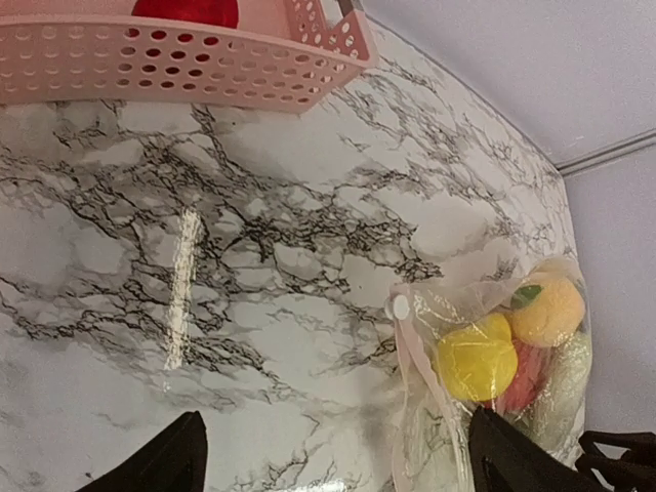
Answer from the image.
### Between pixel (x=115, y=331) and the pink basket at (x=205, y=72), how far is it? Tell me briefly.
Roughly 163mm in a straight line.

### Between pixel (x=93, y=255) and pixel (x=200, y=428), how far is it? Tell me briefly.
Roughly 134mm in a straight line.

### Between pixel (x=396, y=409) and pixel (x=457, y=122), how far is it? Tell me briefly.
Roughly 374mm in a straight line.

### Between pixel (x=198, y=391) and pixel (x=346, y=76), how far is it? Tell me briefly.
Roughly 229mm in a straight line.

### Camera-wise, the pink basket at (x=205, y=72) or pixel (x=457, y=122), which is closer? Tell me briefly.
Looks like the pink basket at (x=205, y=72).

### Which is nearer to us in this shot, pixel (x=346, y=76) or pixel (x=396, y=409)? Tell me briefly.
Pixel (x=346, y=76), I think.

